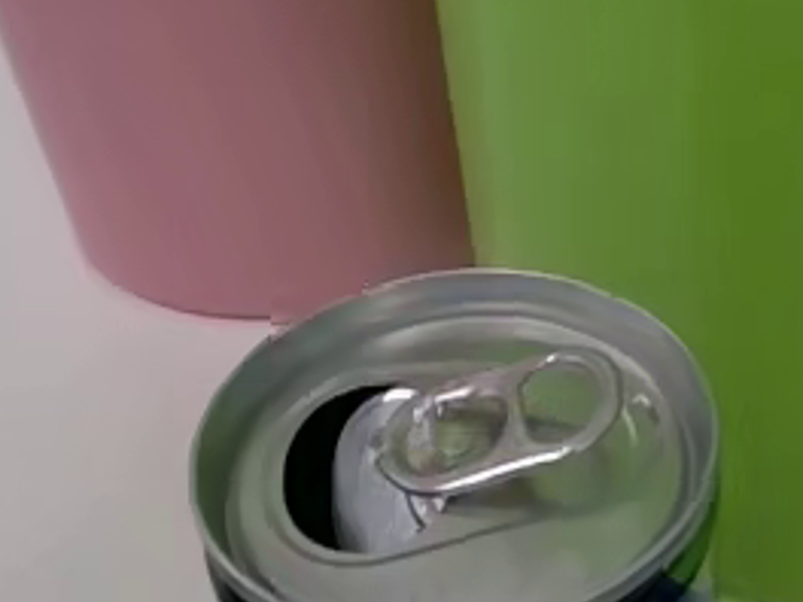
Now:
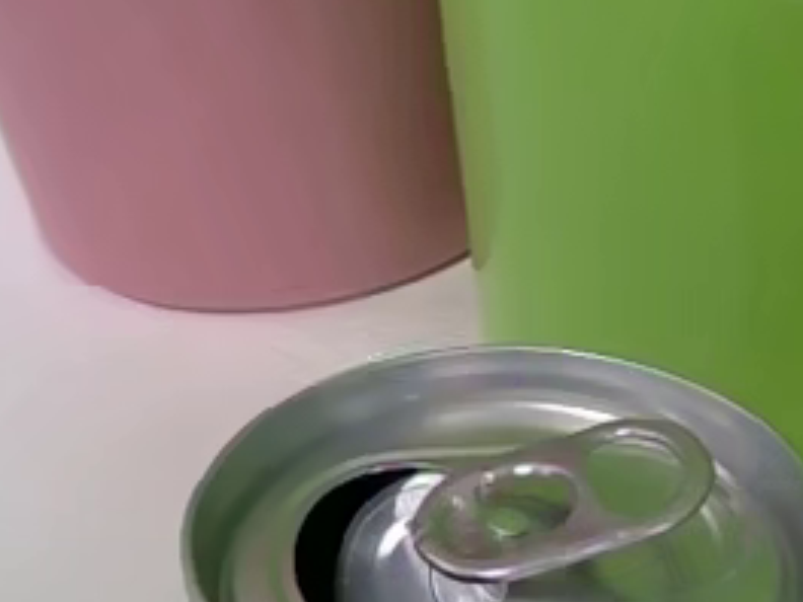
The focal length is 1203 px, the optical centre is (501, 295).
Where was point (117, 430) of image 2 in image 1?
[149, 422]
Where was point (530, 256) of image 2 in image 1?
[523, 242]
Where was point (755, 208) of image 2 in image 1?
[717, 184]
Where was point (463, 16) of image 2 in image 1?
[456, 22]
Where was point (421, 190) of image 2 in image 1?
[432, 196]
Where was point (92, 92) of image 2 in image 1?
[126, 109]
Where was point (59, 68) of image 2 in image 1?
[95, 87]
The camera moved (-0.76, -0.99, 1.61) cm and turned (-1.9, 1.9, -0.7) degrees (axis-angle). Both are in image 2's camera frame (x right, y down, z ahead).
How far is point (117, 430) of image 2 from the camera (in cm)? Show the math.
In image 1: (149, 422)
Lens distortion: small
Corrected for the turn = (149, 422) rotated by (1.9, -1.9, 0.7) degrees = (105, 378)
Parallax in y = 378 - 430 = -52 px
Pixels from centre = 378 - 295 = 83 px
Depth = (focal length * move down - pixels from centre * move ahead) / parallax = (1203 * (-0.99) - 83 * 1.61) / (-52) = (-1190.97 - 133.63) / (-52) = -1324.6 / (-52) = 25.5 cm
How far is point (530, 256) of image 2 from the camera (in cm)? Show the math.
In image 1: (523, 242)
Lens distortion: small
Corrected for the turn = (523, 242) rotated by (1.9, -1.9, 0.7) degrees = (484, 202)
Parallax in y = 202 - 256 = -54 px
Pixels from centre = 202 - 295 = -93 px
Depth = (focal length * move down - pixels from centre * move ahead) / parallax = (1203 * (-0.99) - (-93) * 1.61) / (-54) = (-1190.97 - (-149.73)) / (-54) = -1041.24 / (-54) = 19.3 cm
